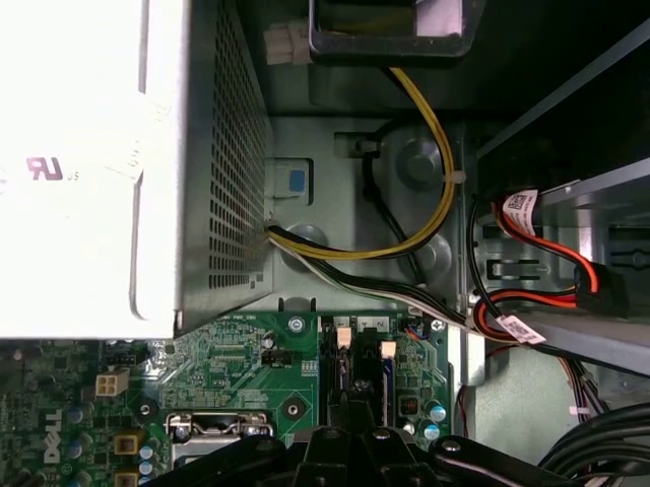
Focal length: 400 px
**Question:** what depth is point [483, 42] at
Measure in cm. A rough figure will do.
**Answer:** about 14 centimetres

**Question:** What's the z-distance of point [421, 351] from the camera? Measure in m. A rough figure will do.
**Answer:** about 0.21 metres

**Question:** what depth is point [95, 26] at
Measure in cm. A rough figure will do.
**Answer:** about 7 centimetres

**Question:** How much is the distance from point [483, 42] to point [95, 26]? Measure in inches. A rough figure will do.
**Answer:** about 5 inches

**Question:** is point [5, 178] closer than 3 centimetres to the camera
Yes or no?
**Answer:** no

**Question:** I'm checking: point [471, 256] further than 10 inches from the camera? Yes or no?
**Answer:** no

